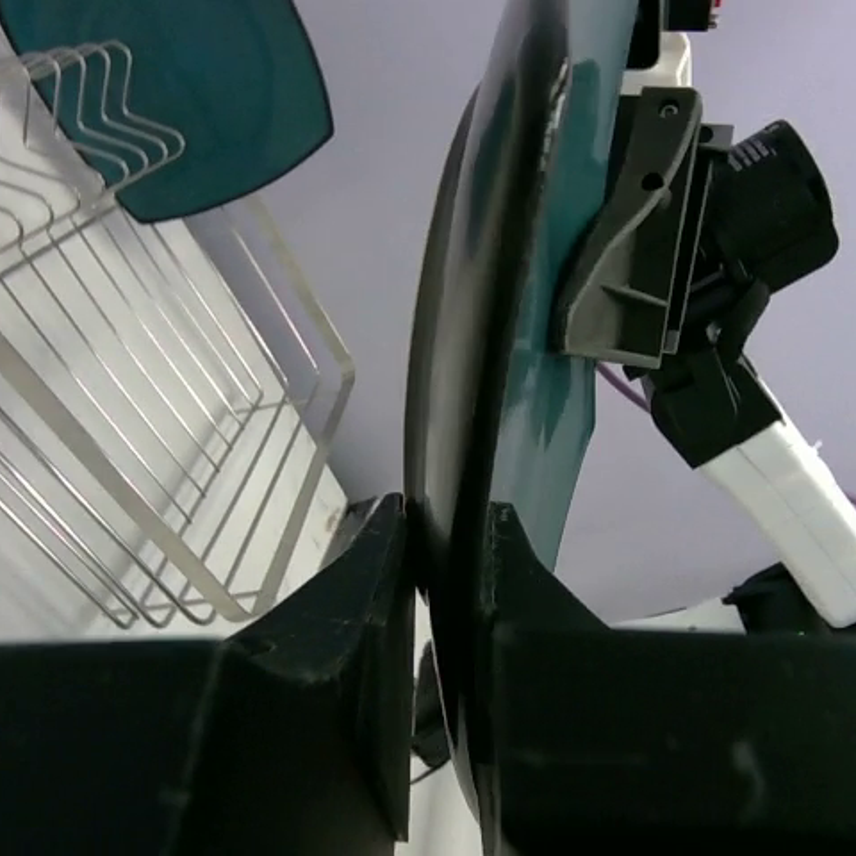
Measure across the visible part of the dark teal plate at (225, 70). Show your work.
Real size ≈ 18.8 cm
Edge pixels: (56, 111), (330, 111)
Size in the image = 330 - 56 = 274 px
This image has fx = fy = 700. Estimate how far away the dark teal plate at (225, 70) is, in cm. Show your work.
Depth = focal length · real size / size in the image = 700 · 18.8 / 274 = 48.0 cm
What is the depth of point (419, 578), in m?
0.119
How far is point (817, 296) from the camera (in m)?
0.695
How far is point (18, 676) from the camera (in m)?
0.033
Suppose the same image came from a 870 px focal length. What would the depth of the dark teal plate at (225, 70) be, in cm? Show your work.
Depth = focal length · real size / size in the image = 870 · 18.8 / 274 = 59.7 cm
